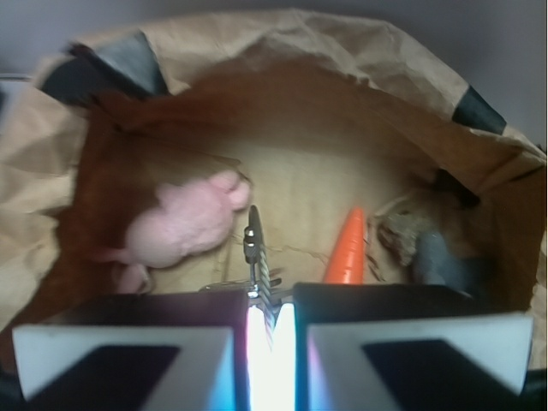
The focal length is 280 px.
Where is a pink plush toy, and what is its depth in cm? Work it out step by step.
Location: (191, 222)
Edge pixels: (109, 261), (246, 182)
Size in the image = √((246 − 109)² + (261 − 182)²) = 158 px
Real size ≈ 9.7 cm
Depth = focal length × real size ÷ size in the image = 280 × 9.7 ÷ 158 = 17.2 cm
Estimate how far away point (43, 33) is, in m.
0.200
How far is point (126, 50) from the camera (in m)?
0.092
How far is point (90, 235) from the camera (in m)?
0.183
